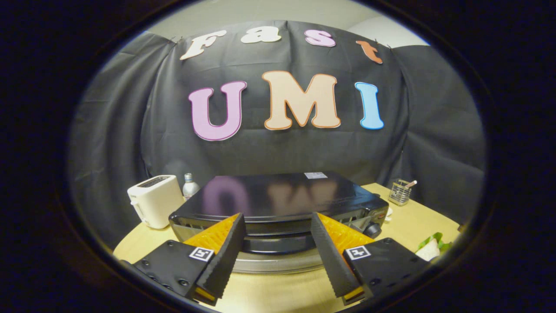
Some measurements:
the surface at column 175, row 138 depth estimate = 562 millimetres
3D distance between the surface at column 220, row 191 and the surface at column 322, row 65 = 736 millimetres
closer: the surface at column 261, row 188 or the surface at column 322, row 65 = the surface at column 261, row 188
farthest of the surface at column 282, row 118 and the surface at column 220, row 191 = the surface at column 282, row 118
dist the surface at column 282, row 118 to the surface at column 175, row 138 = 544 millimetres
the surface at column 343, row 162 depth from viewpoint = 632 millimetres
